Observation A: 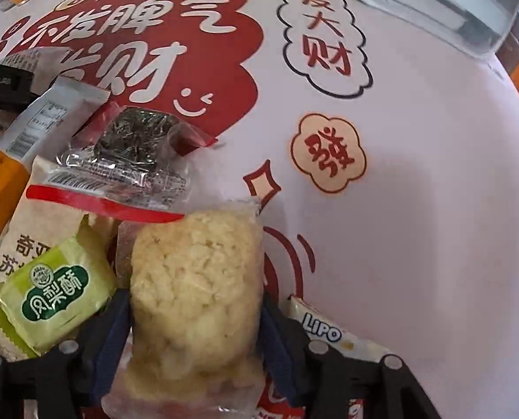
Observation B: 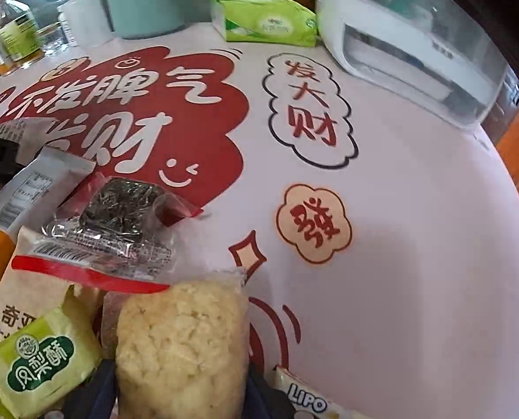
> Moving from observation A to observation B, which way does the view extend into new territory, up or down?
up
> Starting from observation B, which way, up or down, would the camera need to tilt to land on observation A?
down
